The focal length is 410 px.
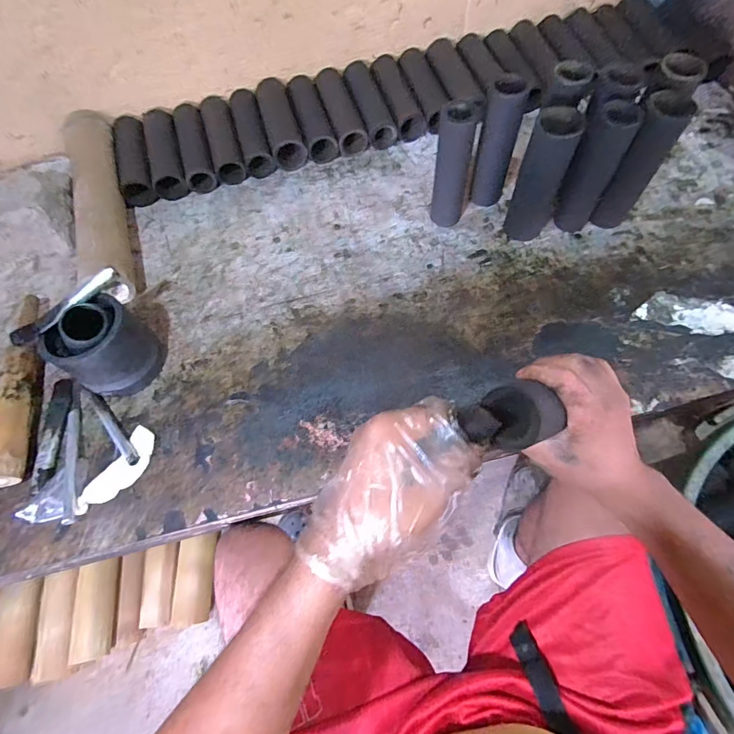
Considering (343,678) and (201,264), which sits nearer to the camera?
(343,678)

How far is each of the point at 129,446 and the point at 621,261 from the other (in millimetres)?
734

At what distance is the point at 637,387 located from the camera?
521mm

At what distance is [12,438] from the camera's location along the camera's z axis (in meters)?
0.502

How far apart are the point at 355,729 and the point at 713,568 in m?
0.361

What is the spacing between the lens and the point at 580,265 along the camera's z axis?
1.986ft

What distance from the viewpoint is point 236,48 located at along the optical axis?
0.700 metres

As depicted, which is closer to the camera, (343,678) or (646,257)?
(343,678)

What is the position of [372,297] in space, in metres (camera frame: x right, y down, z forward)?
(0.009, -0.104, 0.602)

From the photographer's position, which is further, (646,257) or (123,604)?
(123,604)

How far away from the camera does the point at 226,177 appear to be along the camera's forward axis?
71.3 centimetres

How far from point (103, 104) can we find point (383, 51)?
20.18 inches

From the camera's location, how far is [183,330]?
1.976 feet

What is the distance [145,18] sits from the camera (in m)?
0.640

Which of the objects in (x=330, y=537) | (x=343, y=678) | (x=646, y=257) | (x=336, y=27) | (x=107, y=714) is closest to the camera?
(x=330, y=537)

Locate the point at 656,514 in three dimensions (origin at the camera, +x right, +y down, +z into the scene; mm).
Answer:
(232, 118, 325)

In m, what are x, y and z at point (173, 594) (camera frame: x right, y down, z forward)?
(-0.423, 0.496, 0.888)

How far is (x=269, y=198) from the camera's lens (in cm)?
70.4

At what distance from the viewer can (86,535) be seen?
480 mm

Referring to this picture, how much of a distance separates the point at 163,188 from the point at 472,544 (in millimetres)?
963

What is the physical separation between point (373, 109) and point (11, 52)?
1.911 ft

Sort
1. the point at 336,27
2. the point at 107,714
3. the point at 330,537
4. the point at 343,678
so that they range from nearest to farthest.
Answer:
1. the point at 330,537
2. the point at 343,678
3. the point at 336,27
4. the point at 107,714

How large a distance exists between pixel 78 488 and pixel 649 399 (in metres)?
0.717
